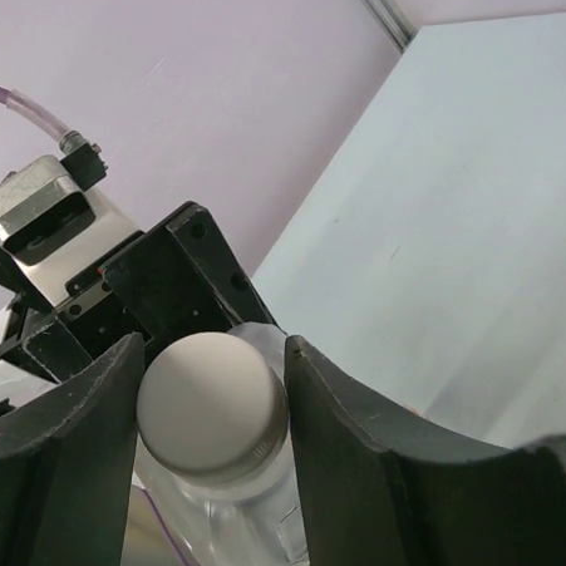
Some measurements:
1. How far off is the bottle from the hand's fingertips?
about 4.1 centimeters
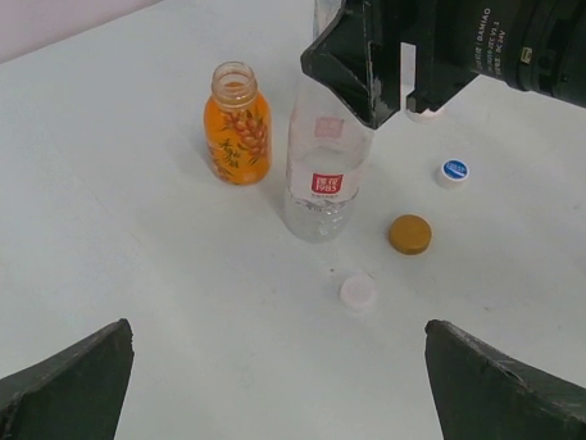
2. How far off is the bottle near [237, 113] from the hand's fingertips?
about 33.4 centimeters
